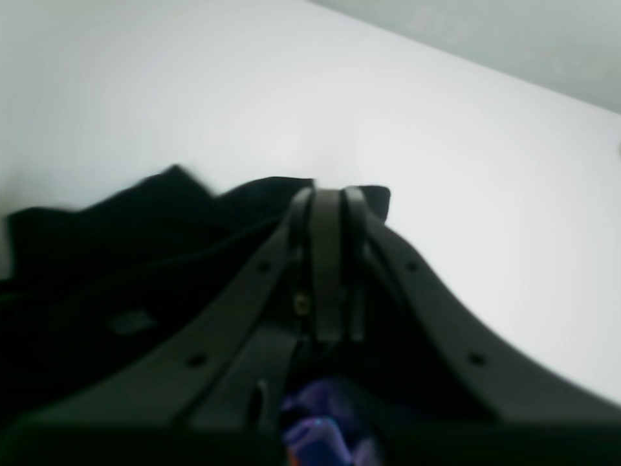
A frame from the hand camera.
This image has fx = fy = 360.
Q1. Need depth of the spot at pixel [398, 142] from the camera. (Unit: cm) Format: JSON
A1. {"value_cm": 38.1}

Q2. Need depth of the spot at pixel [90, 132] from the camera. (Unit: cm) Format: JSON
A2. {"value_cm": 33.7}

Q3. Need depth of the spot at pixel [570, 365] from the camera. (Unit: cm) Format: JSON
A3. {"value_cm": 28.2}

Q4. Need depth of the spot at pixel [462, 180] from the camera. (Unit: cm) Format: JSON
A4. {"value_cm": 36.6}

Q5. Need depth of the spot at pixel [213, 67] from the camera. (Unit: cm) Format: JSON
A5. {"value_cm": 39.9}

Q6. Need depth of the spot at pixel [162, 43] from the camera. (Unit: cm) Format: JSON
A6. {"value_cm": 40.6}

